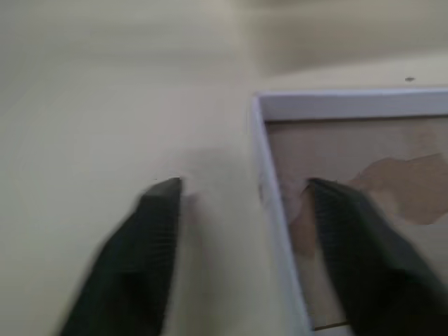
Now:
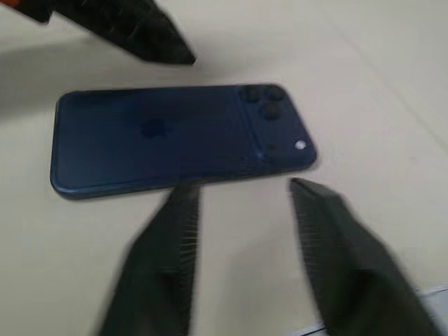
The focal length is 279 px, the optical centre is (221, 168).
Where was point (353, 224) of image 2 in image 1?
on the gripper
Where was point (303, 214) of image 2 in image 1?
on the gripper
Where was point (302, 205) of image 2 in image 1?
on the gripper
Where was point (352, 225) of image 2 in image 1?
on the gripper
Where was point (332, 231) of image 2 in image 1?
on the gripper
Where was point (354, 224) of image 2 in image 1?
on the gripper
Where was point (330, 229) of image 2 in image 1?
on the gripper
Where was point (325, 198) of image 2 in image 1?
on the gripper
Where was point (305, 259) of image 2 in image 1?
on the gripper
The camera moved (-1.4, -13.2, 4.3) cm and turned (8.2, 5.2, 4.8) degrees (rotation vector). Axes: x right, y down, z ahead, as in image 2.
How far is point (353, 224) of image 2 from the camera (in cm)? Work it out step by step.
In image 1: it moves with the camera, so can't triangulate
Depth ≈ 6.7 cm
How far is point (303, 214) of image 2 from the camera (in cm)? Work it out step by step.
In image 1: it moves with the camera, so can't triangulate
Depth ≈ 8.4 cm
